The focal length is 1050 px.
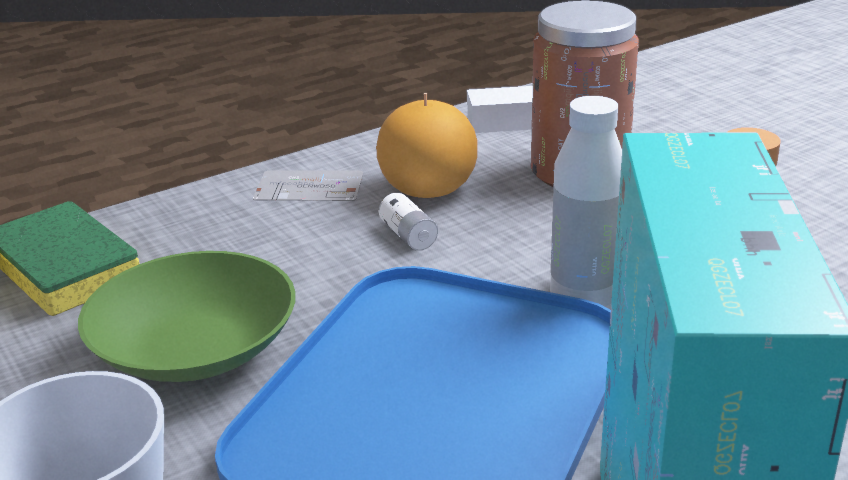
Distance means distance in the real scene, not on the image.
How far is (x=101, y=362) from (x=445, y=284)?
23.6cm

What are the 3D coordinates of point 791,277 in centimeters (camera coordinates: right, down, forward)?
(12.8, 1.3, 36.5)

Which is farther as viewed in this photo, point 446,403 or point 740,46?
point 740,46

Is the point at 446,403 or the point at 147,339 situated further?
the point at 147,339

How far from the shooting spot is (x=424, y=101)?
829 millimetres

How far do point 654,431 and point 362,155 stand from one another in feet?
1.925

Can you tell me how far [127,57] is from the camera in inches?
141.09

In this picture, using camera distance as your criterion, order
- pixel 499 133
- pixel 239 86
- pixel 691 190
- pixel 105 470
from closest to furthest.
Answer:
pixel 691 190 → pixel 105 470 → pixel 499 133 → pixel 239 86

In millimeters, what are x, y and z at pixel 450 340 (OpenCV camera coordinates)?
(17, 65, 678)

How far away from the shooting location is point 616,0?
3854 millimetres

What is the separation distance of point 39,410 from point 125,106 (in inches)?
110.99

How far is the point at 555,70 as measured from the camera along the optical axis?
81.0 cm

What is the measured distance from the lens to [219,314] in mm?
711

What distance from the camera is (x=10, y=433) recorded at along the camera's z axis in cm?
51.1

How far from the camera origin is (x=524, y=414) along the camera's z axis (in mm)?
612

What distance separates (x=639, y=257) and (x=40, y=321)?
0.461 meters

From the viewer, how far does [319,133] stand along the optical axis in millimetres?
2983
